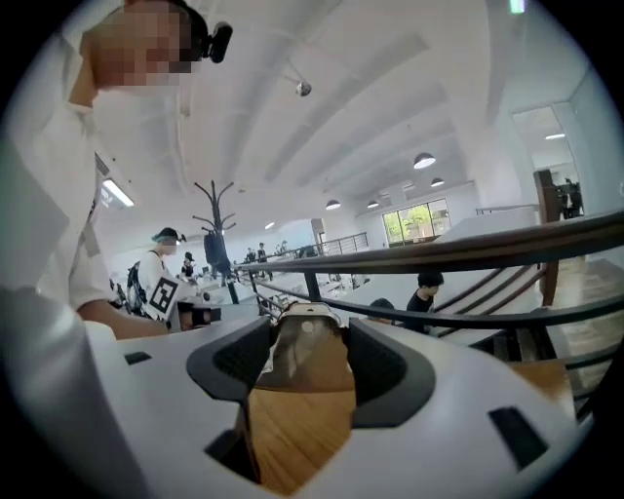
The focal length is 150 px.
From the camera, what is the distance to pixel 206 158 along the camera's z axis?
10.245 ft

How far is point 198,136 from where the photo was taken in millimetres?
2354

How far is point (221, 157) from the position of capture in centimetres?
336.2

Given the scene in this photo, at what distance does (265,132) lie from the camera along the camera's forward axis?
3.02m

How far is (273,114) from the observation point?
254.2 cm

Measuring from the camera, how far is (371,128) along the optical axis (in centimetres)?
330.4

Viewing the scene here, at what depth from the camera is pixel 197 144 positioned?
2.54 meters

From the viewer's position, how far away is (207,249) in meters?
0.99
